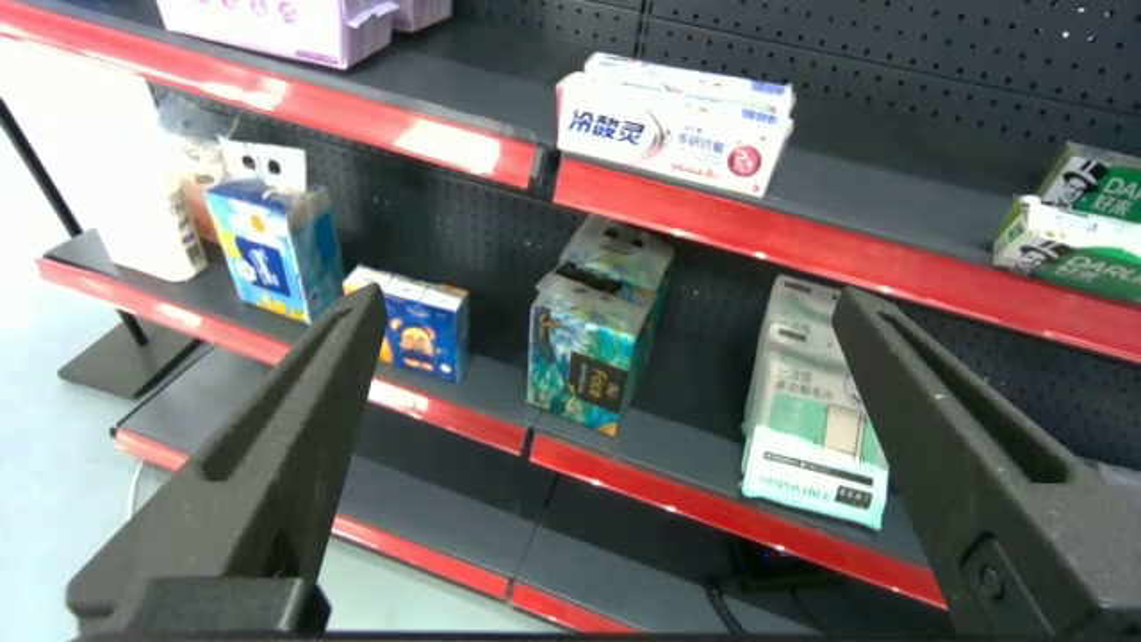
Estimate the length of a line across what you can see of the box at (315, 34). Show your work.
Real size ≈ 19.1 cm
Edges: (191, 34), (389, 34)
Size in the image = 389 − 191 = 198 px
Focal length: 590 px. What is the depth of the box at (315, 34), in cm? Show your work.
Depth = focal length × real size ÷ size in the image = 590 × 19.1 ÷ 198 = 56.9 cm
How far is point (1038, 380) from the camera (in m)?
0.84
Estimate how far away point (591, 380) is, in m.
0.73
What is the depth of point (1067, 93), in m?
0.61
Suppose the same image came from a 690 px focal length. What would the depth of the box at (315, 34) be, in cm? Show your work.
Depth = focal length × real size ÷ size in the image = 690 × 19.1 ÷ 198 = 66.6 cm
